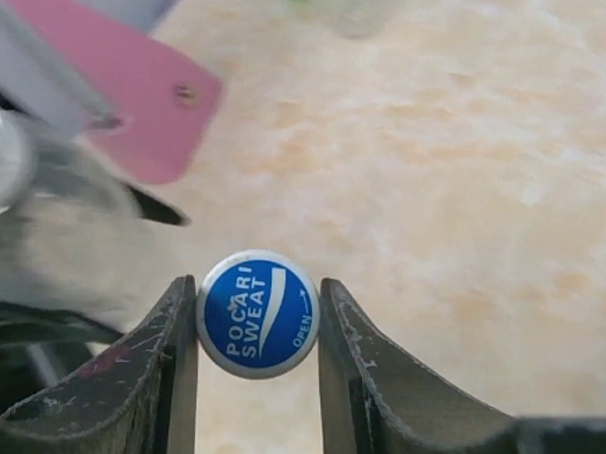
What is the depth value of the blue bottle cap seen at (x=257, y=294)?
[a] 13.1cm
[b] 6.3cm
Answer:
a
The blue bottle cap seen at (x=257, y=294), left or right of the fingertips, and how much? Answer in centimetres.
Answer:
Left: 0.1cm
